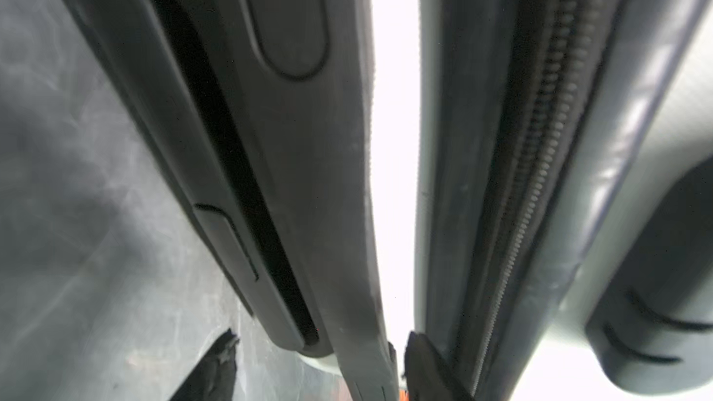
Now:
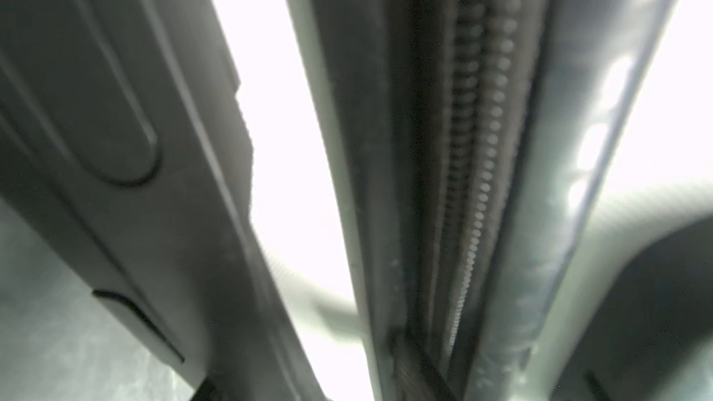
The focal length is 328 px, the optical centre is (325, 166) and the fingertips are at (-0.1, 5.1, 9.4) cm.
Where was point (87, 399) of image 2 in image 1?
[185, 298]
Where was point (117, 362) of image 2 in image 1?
[203, 275]
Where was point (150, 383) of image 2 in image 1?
[223, 299]
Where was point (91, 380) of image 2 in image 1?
[187, 283]
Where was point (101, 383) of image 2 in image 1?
[193, 287]
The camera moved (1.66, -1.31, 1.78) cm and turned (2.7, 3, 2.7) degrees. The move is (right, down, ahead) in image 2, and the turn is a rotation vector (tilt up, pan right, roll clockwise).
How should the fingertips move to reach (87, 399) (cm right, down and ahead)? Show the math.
Match in image 1: (185, 298)
Lens distortion: small
With the camera's turn undone = (185, 298) rotated by (-2.7, -3, -2.7) degrees = (168, 327)
Parallax in x = 168 − 87 = 81 px
Pixels from centre = 168 − 325 = -157 px
Depth = (focal length × move right − pixels from centre × move ahead) / parallax = (328 × 1.66 − (-157) × 1.78) / 81 = (544.48 − (-279.46)) / 81 = 823.94 / 81 = 10.2 cm
Right of the camera ≈ -7.4 cm
Down from the camera ≈ 6.8 cm
Offset = (right, down, depth) − fingertips = (-7.4, 6.8, 10.2) − (-0.1, 5.1, 9.4) = (-7.3, 1.7, 0.8) cm
Would closing now pinch that exact spot? no
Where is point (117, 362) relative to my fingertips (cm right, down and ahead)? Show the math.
Match in image 1: (203, 275)
Lens distortion: small
With the camera's turn undone = (203, 275) rotated by (-2.7, -3, -2.7) degrees = (187, 301)
Parallax in x = 187 − 117 = 70 px
Pixels from centre = 187 − 325 = -138 px
Depth = (focal length × move right − pixels from centre × move ahead) / parallax = (328 × 1.66 − (-138) × 1.78) / 70 = (544.48 − (-245.64)) / 70 = 790.12 / 70 = 11.3 cm
Right of the camera ≈ -7.2 cm
Down from the camera ≈ 6.3 cm
Offset = (right, down, depth) − fingertips = (-7.2, 6.3, 11.3) − (-0.1, 5.1, 9.4) = (-7.1, 1.2, 1.9) cm
Would closing now pinch that exact spot? no
